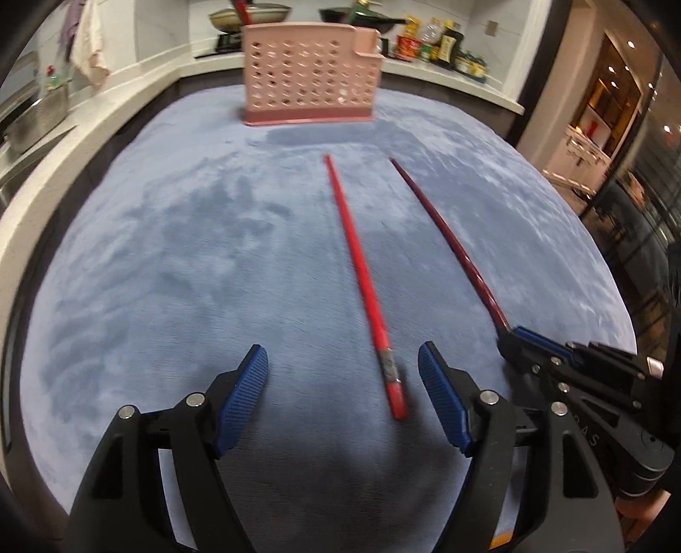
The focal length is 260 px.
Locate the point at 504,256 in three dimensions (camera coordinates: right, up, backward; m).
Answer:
(0.146, 0.018, -0.200)

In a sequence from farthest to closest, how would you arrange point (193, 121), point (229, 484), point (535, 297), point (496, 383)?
1. point (193, 121)
2. point (535, 297)
3. point (496, 383)
4. point (229, 484)

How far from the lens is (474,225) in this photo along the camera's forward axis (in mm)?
217

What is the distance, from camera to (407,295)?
0.166m

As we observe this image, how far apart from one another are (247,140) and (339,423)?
11.63 inches

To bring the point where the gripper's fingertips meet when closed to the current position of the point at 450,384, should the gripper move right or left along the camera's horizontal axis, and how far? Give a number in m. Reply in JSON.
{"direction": "right", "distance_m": 0.039}

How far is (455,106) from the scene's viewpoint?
774 mm

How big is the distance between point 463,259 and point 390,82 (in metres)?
0.797

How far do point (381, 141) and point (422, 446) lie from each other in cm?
30.8

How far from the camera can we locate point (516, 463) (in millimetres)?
100

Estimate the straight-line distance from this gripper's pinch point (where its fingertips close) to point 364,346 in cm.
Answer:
2.0

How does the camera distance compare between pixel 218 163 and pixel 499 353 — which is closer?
pixel 499 353

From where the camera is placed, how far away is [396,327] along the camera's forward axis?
0.500 feet

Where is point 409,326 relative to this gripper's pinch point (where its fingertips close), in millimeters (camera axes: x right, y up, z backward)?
(42, 4, -24)

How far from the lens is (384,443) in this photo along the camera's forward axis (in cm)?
11.4

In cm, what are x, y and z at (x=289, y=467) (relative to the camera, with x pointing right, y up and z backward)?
(-2.5, -9.4, -10.1)

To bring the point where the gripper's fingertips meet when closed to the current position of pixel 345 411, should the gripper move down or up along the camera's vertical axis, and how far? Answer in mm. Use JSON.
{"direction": "down", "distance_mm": 35}

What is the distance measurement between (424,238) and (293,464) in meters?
0.180

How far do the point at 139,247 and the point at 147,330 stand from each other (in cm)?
7.2

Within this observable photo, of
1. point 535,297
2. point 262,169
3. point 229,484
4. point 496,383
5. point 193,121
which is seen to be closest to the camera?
point 229,484

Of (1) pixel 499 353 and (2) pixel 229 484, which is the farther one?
(1) pixel 499 353

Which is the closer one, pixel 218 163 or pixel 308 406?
pixel 308 406

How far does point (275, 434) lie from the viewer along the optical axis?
0.110 meters

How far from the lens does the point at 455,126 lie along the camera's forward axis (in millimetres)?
367

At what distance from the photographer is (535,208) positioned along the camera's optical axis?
0.258m

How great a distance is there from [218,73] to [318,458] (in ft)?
2.884

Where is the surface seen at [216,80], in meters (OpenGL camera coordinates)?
(-0.372, 0.581, -0.549)
